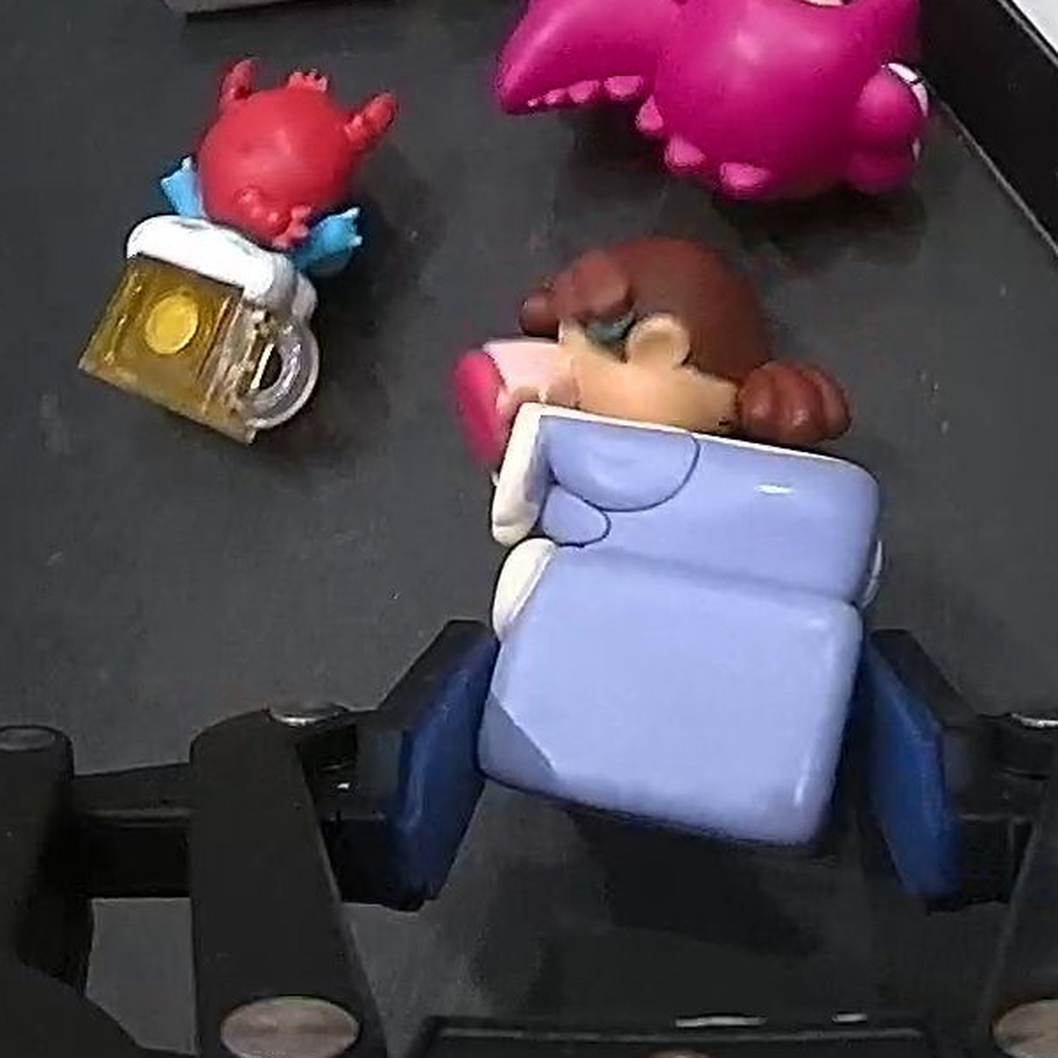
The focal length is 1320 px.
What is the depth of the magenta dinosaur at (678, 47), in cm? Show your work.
Real span ≈ 6.1 cm
Endpoints: (526, 7), (926, 112)
Span in pixels = √((926 − 526)² + (112 − 7)²) = 414 px
Depth = focal length × real span ÷ span in pixels = 1320 × 6.1 ÷ 414 = 19.4 cm
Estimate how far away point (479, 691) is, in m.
0.118
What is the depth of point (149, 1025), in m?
0.161
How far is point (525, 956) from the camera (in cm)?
16.4
